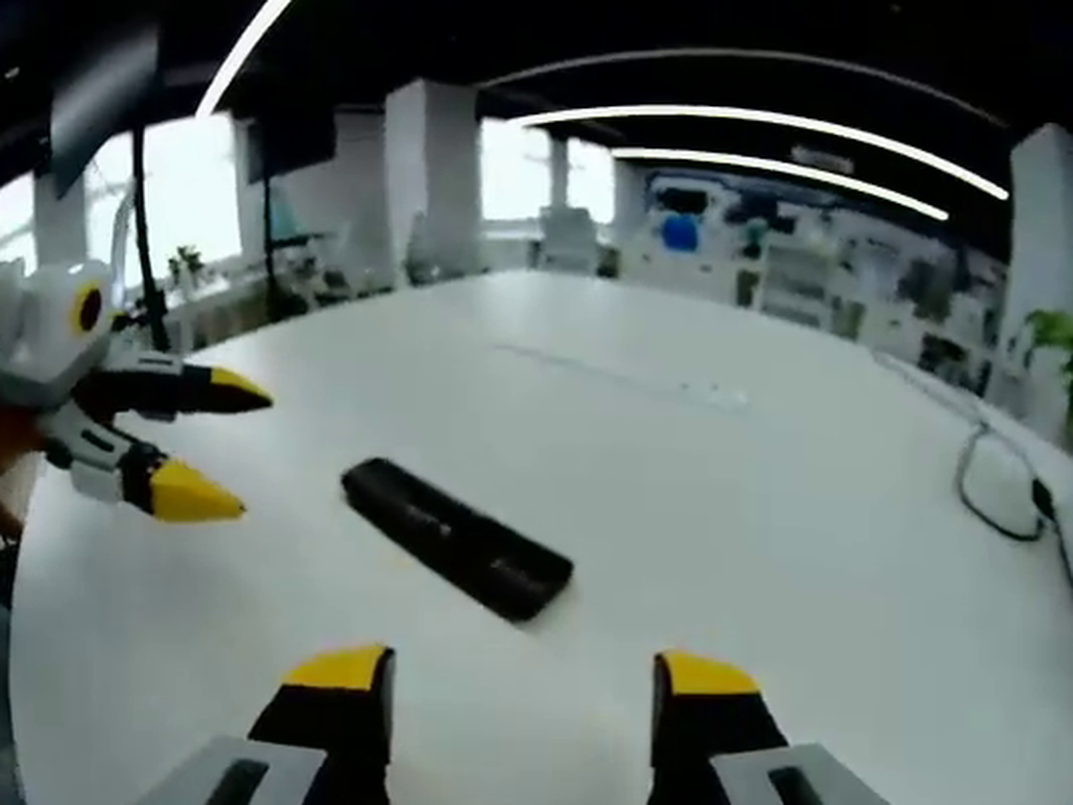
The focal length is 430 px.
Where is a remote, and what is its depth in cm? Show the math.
Pixel: (453, 534)
Edges: (432, 571), (468, 505)
Size in the image = sqrt((468 - 432)^2 + (571 - 505)^2) = 75 px
Real size: about 4.0 cm
Distance from the camera = focal length * real size / size in the image = 430 * 4.0 / 75 = 22.9 cm
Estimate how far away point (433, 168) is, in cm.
319.1
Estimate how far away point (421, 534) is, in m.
0.21
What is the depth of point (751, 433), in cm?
33.0
